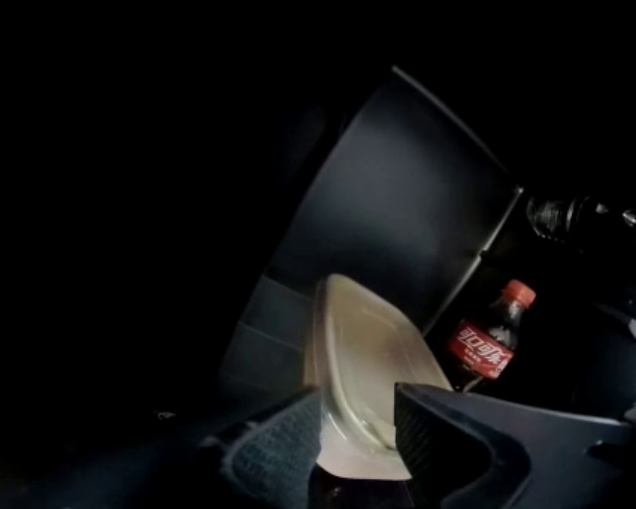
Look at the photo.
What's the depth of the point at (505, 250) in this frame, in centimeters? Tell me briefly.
Relative to the camera, the point at (505, 250) sits at a depth of 27.9 cm.
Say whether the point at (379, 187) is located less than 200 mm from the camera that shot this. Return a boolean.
false
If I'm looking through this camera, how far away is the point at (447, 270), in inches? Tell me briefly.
The distance between the lens and the point at (447, 270) is 12.9 in.
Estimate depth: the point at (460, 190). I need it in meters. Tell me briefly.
The point at (460, 190) sits 0.300 m from the camera.
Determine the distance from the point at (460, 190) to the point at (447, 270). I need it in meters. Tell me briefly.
The distance separating the point at (460, 190) and the point at (447, 270) is roughly 0.132 m.
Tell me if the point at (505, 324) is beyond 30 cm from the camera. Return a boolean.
false
